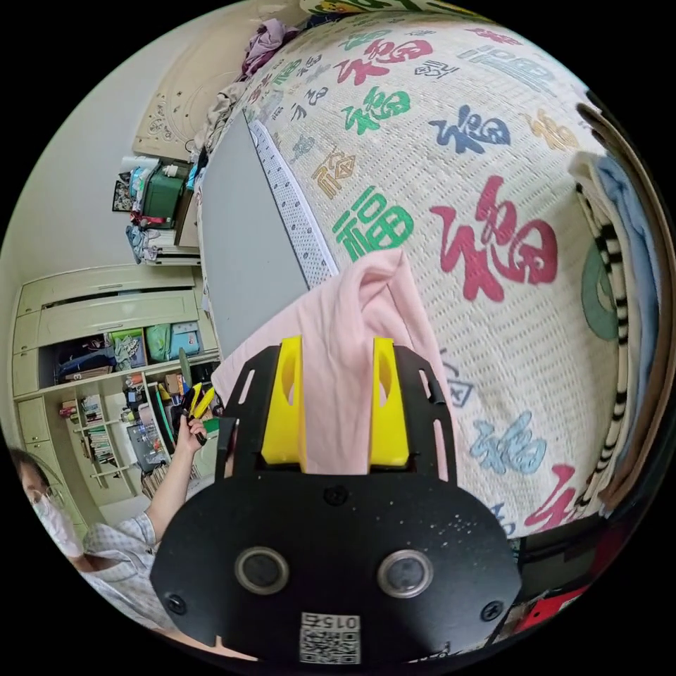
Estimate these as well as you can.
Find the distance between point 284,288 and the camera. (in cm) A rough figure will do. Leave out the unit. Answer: 29
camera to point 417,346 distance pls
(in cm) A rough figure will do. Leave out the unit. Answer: 19
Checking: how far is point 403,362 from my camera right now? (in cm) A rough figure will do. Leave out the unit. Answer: 10
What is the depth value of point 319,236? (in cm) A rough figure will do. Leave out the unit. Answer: 25
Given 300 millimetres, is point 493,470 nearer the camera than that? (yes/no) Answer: Yes
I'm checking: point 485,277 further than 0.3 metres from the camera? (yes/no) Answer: No
